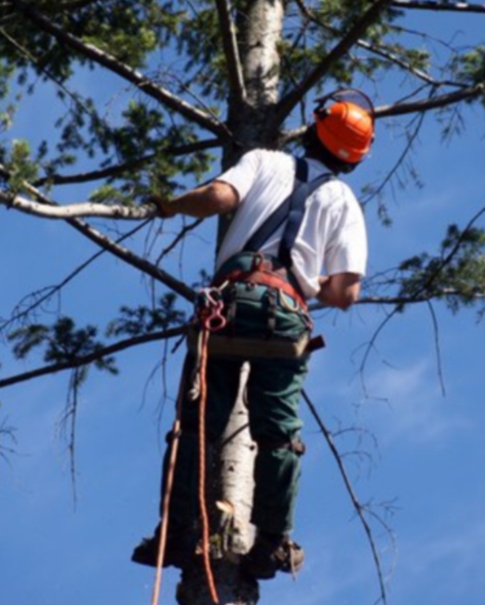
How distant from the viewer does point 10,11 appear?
20089 mm

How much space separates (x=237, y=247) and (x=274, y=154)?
19.8 inches

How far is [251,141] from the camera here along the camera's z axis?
17.6m

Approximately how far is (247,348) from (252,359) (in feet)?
0.37

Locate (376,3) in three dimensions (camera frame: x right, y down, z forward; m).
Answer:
(0.70, -1.56, 17.54)

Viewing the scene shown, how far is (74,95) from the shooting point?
2090 centimetres

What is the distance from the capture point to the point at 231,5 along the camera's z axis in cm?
1851

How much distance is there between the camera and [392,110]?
18.9 meters

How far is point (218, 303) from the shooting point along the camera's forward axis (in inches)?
548

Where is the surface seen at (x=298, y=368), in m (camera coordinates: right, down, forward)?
(0.24, 0.28, 14.38)

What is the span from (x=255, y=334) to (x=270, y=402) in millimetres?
320

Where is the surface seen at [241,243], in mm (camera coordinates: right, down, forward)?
(-2, -253, 14320)

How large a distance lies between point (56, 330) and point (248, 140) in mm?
2950

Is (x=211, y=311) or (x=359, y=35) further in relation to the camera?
(x=359, y=35)

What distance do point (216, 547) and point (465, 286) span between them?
18.5 feet

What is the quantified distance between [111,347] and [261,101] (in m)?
1.90

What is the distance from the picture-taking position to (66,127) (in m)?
21.2

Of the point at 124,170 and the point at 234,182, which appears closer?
the point at 234,182

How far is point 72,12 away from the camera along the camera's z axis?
21.0 metres

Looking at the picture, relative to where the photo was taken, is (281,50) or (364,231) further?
(281,50)

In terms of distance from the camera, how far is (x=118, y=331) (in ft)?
65.8
